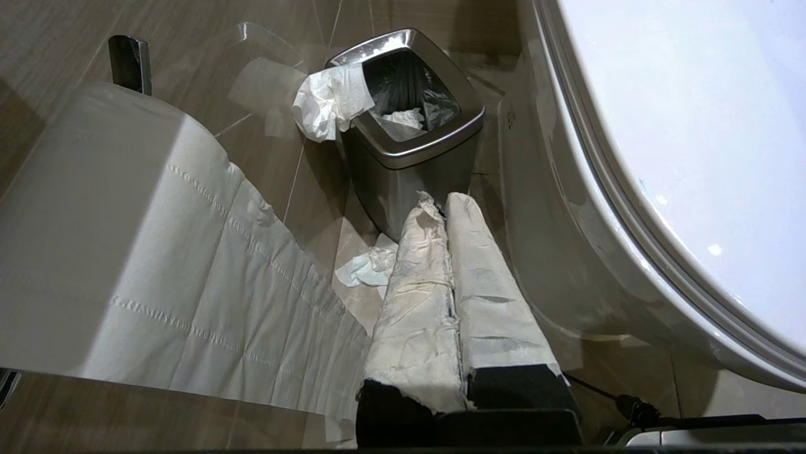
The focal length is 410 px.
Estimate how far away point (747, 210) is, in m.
0.31
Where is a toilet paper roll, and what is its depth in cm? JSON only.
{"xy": [119, 252], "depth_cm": 13.8}
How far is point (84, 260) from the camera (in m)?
0.13
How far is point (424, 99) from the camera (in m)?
0.68
